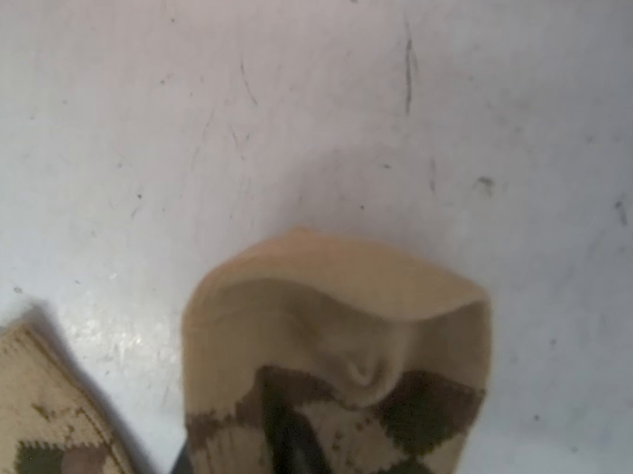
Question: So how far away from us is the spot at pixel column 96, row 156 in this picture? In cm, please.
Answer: 8.5cm

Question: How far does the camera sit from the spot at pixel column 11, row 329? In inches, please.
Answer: 3.7in

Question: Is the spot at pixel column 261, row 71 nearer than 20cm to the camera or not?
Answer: yes

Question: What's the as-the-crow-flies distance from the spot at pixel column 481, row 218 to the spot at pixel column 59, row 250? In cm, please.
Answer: 10.0cm

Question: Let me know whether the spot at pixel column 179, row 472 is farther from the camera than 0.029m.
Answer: yes

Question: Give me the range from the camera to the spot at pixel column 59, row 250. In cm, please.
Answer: 9.0cm

